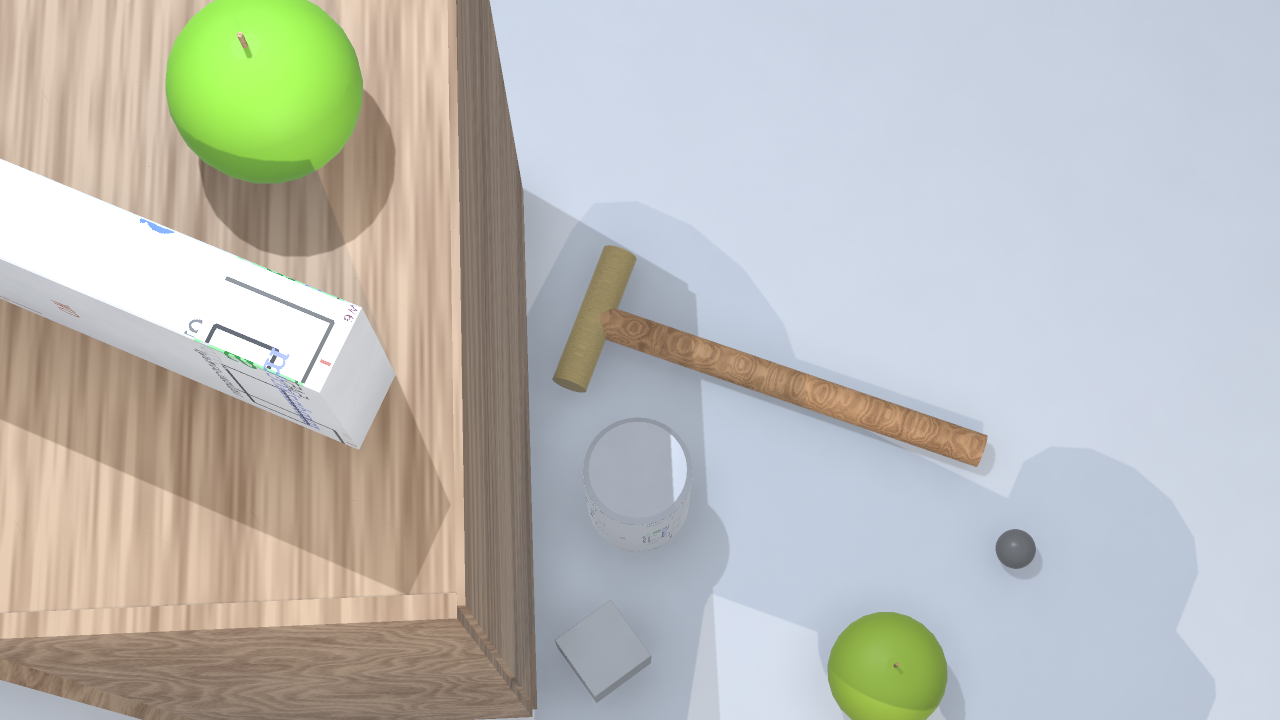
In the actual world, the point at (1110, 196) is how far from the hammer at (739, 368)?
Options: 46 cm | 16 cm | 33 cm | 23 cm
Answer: 33 cm
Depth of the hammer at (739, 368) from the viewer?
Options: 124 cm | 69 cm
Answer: 124 cm
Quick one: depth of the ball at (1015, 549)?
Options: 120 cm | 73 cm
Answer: 120 cm
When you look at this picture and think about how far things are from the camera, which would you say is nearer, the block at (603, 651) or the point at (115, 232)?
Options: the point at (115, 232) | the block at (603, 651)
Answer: the point at (115, 232)
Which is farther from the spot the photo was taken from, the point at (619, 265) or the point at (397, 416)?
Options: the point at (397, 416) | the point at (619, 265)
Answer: the point at (619, 265)
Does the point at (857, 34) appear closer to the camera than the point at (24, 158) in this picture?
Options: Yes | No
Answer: No
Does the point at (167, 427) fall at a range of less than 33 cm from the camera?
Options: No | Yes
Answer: No
